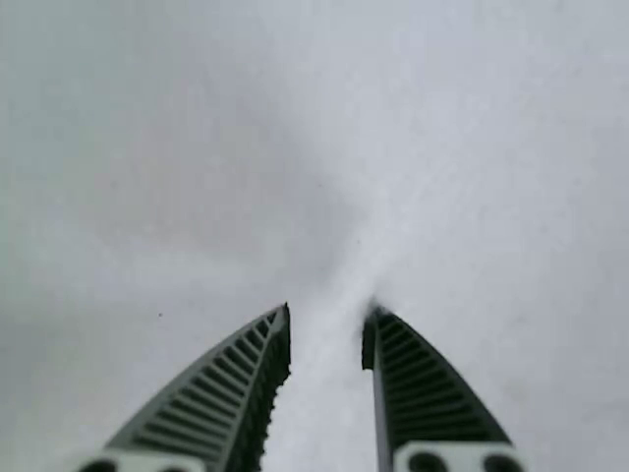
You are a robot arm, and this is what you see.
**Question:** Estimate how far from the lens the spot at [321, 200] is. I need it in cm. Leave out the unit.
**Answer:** 14.6

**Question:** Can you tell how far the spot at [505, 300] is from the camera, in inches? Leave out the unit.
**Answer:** 6.1

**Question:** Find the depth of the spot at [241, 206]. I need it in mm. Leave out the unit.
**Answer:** 144

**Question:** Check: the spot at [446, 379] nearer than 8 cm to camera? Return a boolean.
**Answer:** false

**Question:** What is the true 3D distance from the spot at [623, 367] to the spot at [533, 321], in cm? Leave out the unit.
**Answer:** 3.9

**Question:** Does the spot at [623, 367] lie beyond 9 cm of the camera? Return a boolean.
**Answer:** true

